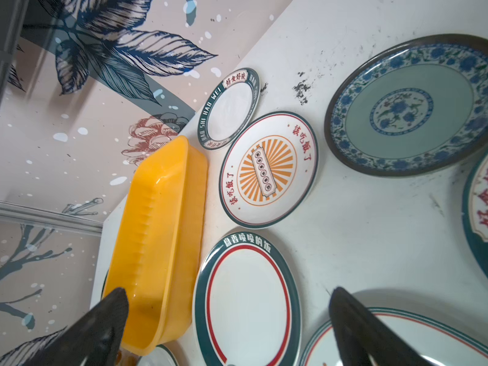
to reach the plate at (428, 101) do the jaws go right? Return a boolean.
True

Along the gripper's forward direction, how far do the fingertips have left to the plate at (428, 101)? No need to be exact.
0.16 m

